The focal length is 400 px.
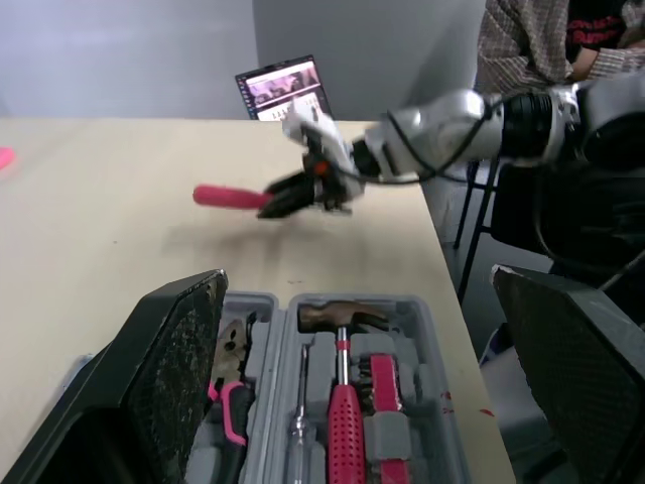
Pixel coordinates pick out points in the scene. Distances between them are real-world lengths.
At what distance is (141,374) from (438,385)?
0.831 ft

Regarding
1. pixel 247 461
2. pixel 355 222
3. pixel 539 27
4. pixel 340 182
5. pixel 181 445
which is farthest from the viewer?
pixel 539 27

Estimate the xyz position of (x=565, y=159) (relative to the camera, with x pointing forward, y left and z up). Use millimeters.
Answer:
(345, -211, 72)

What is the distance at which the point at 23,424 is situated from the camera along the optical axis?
11.10 inches

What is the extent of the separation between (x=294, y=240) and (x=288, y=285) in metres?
0.072

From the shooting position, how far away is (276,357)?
11.39 inches

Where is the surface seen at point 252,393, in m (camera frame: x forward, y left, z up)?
(0.266, 0.049, -0.102)

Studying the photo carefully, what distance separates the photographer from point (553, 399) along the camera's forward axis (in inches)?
3.04

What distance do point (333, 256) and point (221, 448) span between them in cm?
22.3

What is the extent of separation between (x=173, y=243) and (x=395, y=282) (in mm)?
250

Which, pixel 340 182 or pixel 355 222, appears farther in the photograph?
pixel 355 222

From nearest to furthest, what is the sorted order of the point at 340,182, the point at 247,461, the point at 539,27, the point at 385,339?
the point at 247,461 → the point at 385,339 → the point at 340,182 → the point at 539,27

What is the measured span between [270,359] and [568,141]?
302mm

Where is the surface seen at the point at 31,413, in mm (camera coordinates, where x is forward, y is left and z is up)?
(288, 217, -127)

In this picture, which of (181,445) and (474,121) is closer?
(181,445)

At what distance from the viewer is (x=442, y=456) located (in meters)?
0.239

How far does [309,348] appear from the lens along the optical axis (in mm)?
299

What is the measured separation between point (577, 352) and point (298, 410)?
22.0 centimetres

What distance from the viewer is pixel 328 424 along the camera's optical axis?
25.6 centimetres

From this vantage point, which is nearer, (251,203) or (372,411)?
(372,411)

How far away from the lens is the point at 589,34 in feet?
2.940

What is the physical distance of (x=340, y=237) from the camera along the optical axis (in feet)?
1.465

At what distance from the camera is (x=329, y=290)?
1.254 feet
